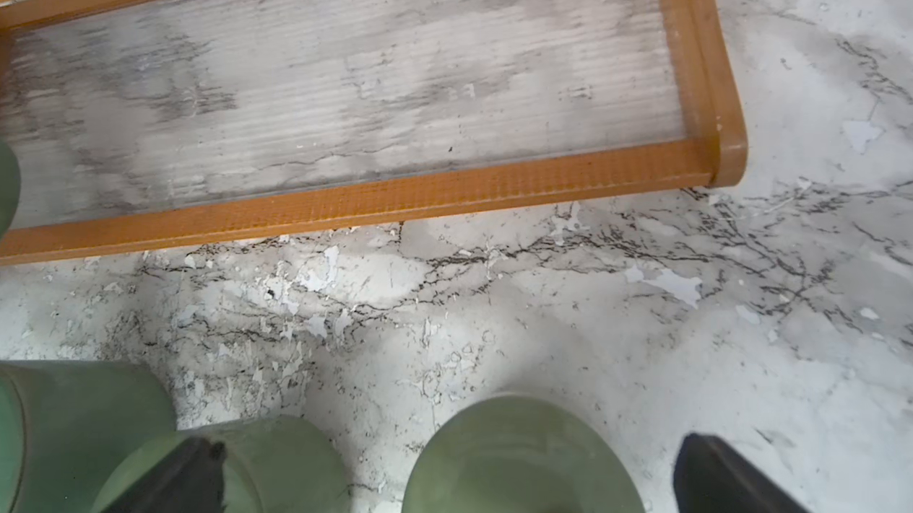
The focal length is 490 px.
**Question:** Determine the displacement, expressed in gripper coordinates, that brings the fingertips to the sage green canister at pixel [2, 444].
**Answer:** It's 15.8 centimeters left, 6.6 centimeters down and 5.5 centimeters forward in the gripper's frame.

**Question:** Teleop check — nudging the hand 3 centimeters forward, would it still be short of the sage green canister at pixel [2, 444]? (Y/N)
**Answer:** Y.

